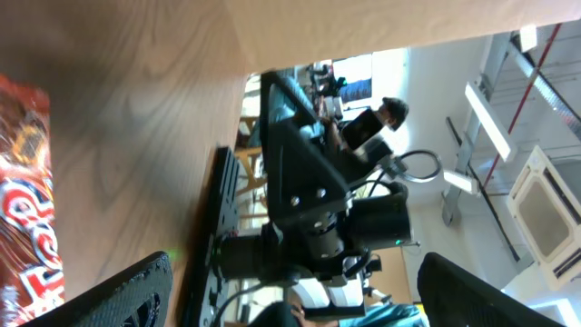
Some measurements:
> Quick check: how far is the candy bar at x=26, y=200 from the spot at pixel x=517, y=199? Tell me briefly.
Looks like 234 centimeters.
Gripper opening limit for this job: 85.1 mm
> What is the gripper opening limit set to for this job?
The gripper opening limit is set to 85.1 mm.
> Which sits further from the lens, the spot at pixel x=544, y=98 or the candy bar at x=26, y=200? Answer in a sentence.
That would be the spot at pixel x=544, y=98.
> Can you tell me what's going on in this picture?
A tilted wide-angle view shows a wooden surface with a colorful package on it, a black robot arm, and a busy room with people and ceiling lights behind.
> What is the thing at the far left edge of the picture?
A red and brown snack package
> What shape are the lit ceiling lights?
Long and rectangular
